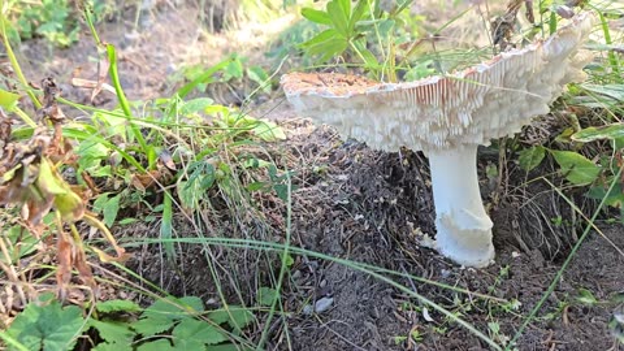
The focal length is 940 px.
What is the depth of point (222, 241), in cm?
57.3
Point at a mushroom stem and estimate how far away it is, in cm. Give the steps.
Position in the image: (460, 207)
Opposite edges: (449, 150), (471, 265)
Size in pixels = √((471 − 449)² + (265 − 150)²) = 117 px
True size ≈ 6.7 cm
Distance = focal length × true size / size in pixels = 940 × 6.7 / 117 = 53.8 cm
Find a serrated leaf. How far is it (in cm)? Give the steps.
Position in the image: (576, 167)
Opposite edges: (550, 151), (594, 178)
Size in pixels = √((594 − 550)² + (178 − 151)²) = 52 px
True size ≈ 3.0 cm
Distance = focal length × true size / size in pixels = 940 × 3.0 / 52 = 54.2 cm
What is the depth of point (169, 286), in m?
0.569
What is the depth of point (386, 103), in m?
0.468
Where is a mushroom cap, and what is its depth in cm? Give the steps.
Position in the image: (447, 96)
Opposite edges: (299, 112), (583, 73)
Size in pixels = √((583 − 299)² + (112 − 73)²) = 287 px
True size ≈ 14.4 cm
Distance = focal length × true size / size in pixels = 940 × 14.4 / 287 = 47.2 cm
